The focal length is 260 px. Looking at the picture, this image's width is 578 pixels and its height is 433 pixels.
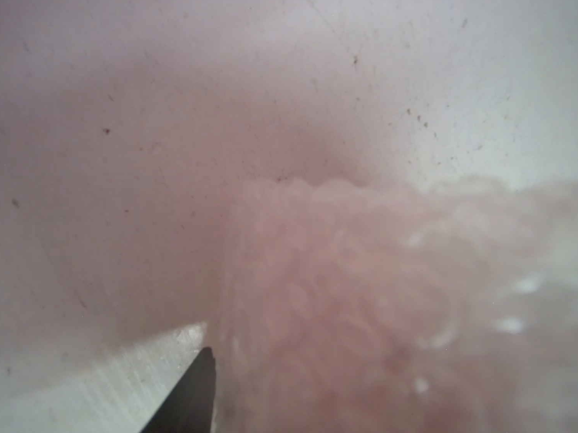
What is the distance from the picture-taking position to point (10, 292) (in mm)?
81

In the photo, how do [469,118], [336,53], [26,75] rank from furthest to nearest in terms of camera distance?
[469,118]
[336,53]
[26,75]

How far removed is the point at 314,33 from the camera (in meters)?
0.094

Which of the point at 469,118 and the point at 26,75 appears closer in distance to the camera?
the point at 26,75

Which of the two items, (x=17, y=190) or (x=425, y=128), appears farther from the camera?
(x=425, y=128)

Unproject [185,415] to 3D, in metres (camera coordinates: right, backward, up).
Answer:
(-0.027, -0.064, -0.048)

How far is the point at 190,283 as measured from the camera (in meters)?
0.100

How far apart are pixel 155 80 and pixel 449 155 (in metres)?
0.125

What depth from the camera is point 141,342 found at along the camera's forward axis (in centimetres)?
9.9

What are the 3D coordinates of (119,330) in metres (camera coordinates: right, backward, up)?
(-0.065, -0.096, -0.041)

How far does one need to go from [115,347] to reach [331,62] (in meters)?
0.131

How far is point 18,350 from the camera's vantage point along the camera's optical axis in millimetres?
85

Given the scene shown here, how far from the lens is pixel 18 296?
3.22 inches

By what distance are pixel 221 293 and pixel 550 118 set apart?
0.595 feet

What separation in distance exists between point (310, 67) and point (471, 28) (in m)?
0.075

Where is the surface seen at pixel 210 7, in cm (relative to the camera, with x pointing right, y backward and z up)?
(-2.5, -8.2, 6.3)

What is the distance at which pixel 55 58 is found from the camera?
0.072 metres

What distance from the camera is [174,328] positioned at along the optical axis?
103 mm

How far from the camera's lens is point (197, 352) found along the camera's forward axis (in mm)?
108

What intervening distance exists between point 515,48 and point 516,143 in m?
0.041

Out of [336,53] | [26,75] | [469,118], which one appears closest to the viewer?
[26,75]

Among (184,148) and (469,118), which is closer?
(184,148)

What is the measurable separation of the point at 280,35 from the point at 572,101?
15.8cm
